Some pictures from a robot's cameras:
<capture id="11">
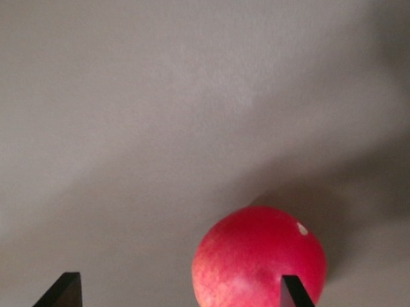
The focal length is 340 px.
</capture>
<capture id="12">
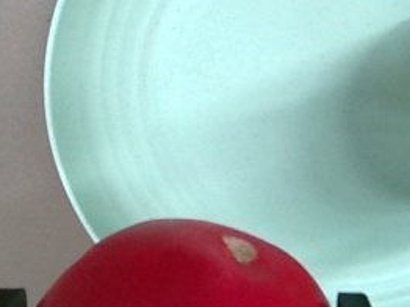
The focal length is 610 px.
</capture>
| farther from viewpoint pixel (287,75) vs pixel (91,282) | Pixel (287,75). |
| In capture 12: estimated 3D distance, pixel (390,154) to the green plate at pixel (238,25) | 0.08m. |
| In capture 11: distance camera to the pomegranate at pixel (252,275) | 0.17m. |
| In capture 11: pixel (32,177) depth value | 0.30m. |
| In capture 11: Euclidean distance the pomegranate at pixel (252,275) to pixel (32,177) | 0.22m. |
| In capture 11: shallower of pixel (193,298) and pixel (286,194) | Pixel (286,194). |
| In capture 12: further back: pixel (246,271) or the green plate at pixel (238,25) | The green plate at pixel (238,25). |
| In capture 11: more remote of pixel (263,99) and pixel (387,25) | Pixel (263,99). |
